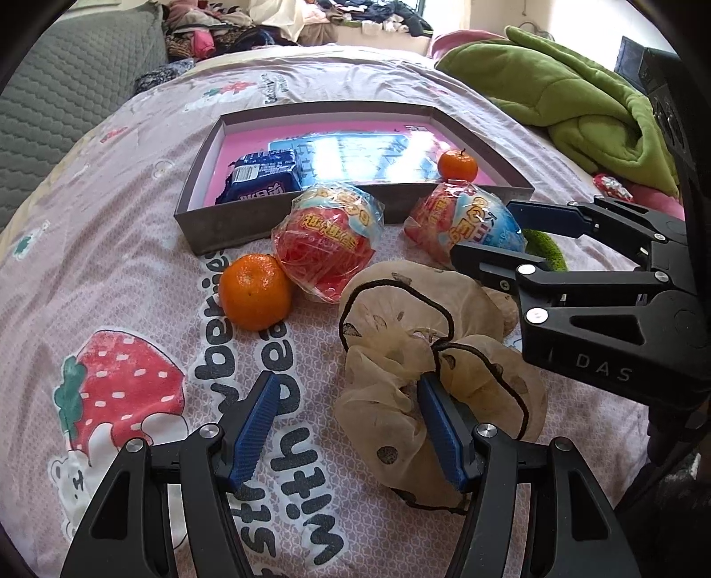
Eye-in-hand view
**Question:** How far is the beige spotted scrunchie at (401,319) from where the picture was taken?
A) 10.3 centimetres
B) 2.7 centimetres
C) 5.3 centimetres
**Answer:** A

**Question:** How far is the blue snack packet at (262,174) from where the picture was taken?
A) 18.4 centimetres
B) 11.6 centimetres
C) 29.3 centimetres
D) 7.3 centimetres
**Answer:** A

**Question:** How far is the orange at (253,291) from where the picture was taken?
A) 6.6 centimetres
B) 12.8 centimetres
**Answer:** B

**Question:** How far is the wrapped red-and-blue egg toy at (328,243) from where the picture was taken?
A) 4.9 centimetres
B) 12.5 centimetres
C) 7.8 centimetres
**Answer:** B

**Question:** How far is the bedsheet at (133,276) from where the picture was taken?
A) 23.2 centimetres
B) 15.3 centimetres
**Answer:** B

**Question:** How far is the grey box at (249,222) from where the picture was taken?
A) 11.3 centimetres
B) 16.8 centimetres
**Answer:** B

